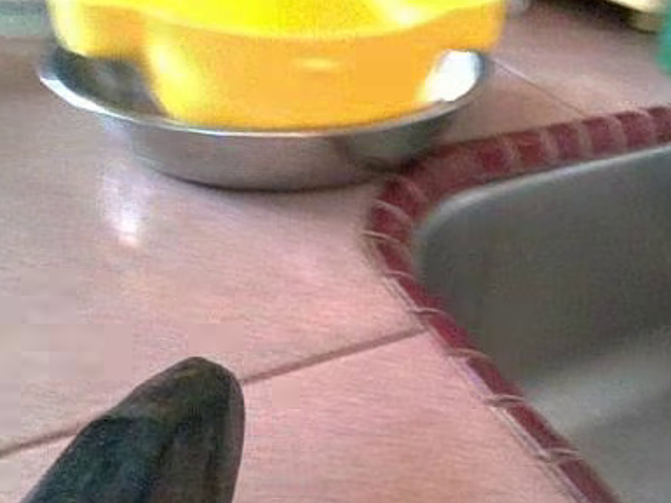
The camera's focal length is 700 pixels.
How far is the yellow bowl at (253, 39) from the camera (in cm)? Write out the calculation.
True size ≈ 14.6 cm
Endpoints: (58, 39), (495, 39)
Size in pixels = 495 - 58 = 437 px
Distance = focal length × true size / size in pixels = 700 × 14.6 / 437 = 23.4 cm
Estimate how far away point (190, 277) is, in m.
0.201
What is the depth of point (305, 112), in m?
0.218
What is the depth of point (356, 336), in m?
0.185
